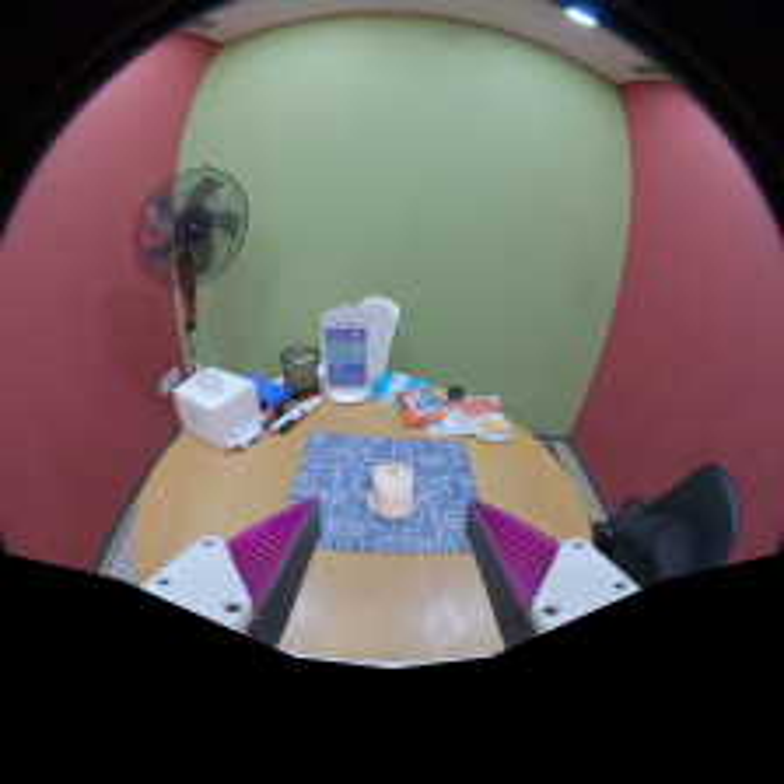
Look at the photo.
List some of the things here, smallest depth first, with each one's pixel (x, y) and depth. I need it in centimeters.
1. beige computer mouse: [393, 495]; 42.6 cm
2. white tissue box: [218, 407]; 46.9 cm
3. blue patterned mouse pad: [334, 467]; 50.5 cm
4. white sign stand: [344, 330]; 62.2 cm
5. marker pen: [306, 407]; 62.9 cm
6. black mesh pen holder: [299, 365]; 63.2 cm
7. snack packet: [488, 425]; 64.8 cm
8. snack packet: [453, 421]; 65.1 cm
9. snack packet: [421, 404]; 65.7 cm
10. snack packet: [474, 404]; 70.7 cm
11. black standing fan: [190, 229]; 71.7 cm

